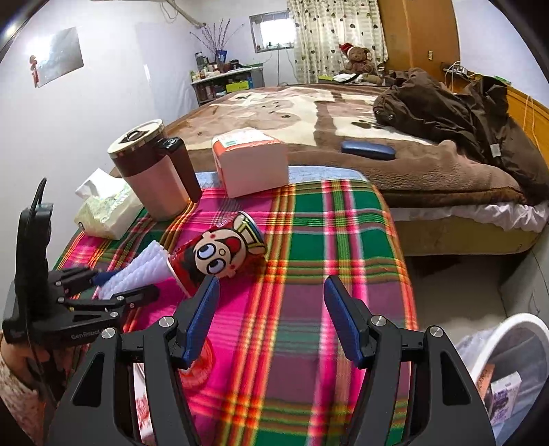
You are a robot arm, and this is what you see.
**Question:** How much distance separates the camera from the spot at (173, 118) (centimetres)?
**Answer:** Around 166.7 cm.

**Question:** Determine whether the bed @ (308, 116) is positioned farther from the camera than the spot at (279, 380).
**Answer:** yes

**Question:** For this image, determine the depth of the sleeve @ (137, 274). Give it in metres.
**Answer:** I'd say 0.173 m.

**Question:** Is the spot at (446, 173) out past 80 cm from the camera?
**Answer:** no

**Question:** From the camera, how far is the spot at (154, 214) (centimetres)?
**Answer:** Its depth is about 28.3 cm.

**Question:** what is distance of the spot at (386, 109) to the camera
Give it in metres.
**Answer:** About 0.552 m from the camera.

